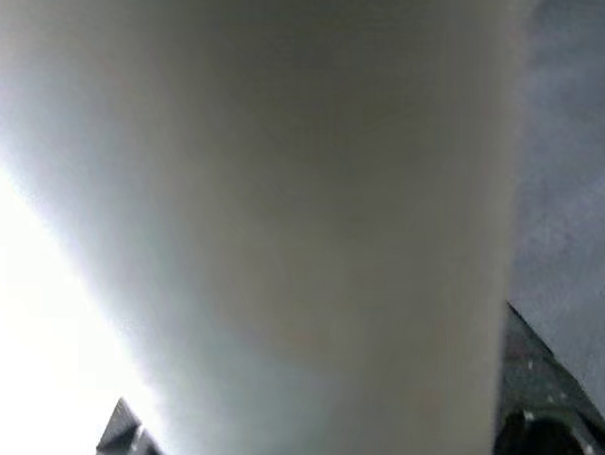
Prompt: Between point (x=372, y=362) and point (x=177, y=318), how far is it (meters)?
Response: About 0.029 meters.

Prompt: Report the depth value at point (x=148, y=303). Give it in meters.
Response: About 0.061 meters.

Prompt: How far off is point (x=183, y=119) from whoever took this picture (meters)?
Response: About 0.048 meters.

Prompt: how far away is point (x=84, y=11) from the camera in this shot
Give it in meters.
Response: About 0.043 meters.

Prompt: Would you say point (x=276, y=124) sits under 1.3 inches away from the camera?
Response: Nope.

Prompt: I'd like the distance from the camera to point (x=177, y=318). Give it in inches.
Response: About 2.4 inches.

